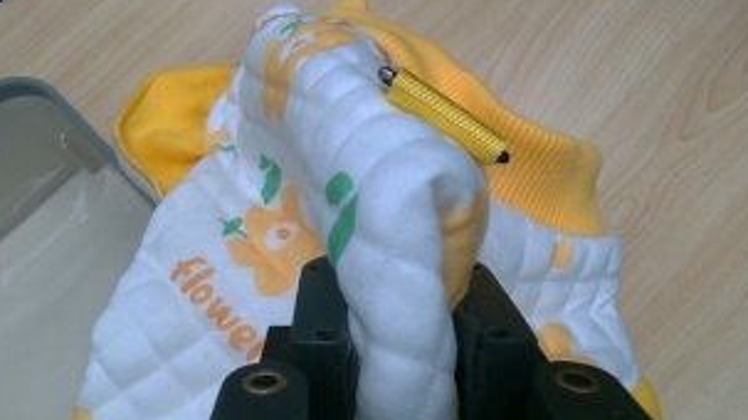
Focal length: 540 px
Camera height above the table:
320 mm.
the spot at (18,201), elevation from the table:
20 mm.
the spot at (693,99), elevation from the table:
0 mm.
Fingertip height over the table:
209 mm.
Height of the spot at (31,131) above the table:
56 mm.
